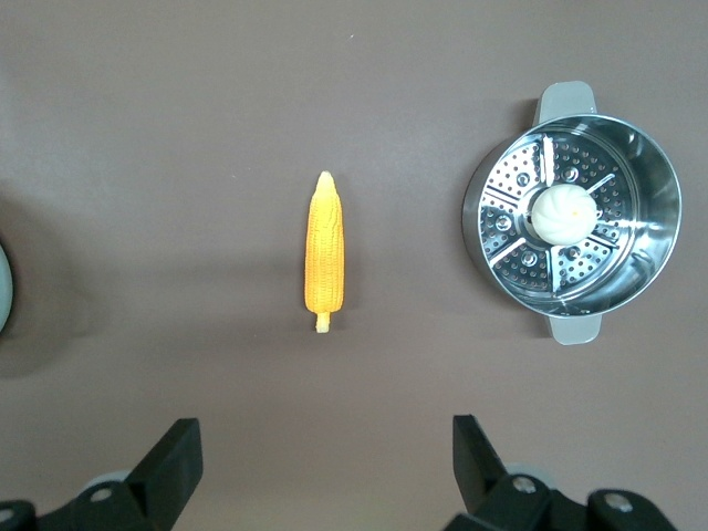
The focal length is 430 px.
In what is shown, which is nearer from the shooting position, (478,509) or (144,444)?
(478,509)

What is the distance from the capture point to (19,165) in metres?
0.567

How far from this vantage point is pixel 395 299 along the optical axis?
592mm

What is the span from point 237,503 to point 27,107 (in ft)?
2.052

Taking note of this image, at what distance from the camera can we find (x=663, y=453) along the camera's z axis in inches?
24.50

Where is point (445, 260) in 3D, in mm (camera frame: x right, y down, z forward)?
(120, -9, 584)

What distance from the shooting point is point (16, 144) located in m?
0.563

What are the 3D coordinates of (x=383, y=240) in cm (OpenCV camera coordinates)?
(3.6, -3.6, 58.1)

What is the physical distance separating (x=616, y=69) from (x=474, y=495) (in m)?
0.609

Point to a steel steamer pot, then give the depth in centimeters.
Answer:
(627, 266), 56.0 centimeters

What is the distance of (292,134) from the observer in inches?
22.08

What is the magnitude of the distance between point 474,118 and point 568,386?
39.7cm

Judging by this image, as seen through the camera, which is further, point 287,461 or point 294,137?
point 287,461

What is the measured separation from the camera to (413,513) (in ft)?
2.100

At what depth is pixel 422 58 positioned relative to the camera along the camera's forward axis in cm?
54.6

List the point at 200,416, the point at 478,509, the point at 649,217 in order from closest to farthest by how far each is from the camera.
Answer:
1. the point at 478,509
2. the point at 649,217
3. the point at 200,416

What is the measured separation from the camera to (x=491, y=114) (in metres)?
0.555

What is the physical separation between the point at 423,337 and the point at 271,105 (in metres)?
0.373
